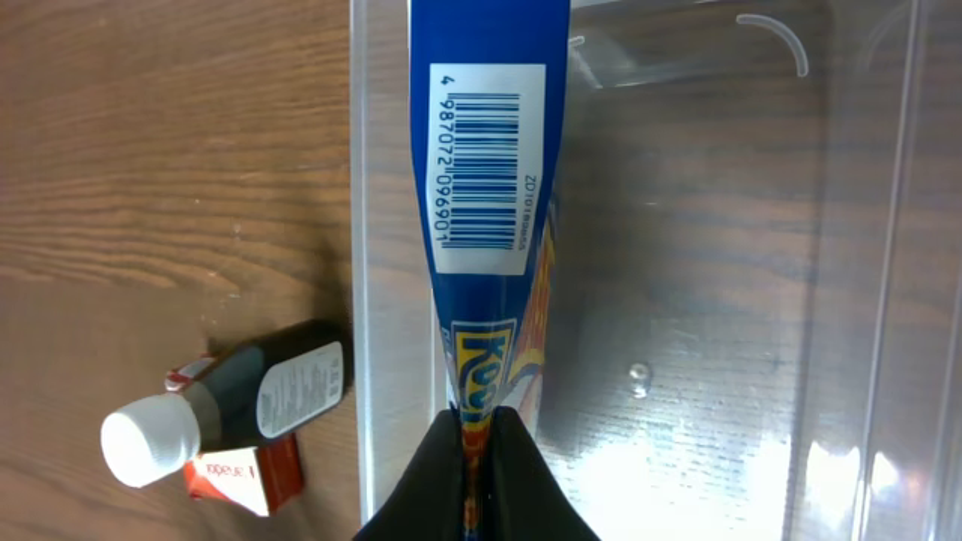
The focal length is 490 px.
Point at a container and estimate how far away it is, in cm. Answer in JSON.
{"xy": [749, 420], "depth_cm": 18.8}
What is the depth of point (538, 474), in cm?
6.7
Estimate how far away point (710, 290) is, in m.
0.188
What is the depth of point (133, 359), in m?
0.364
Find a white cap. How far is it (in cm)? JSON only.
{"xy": [152, 429], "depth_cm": 17.6}
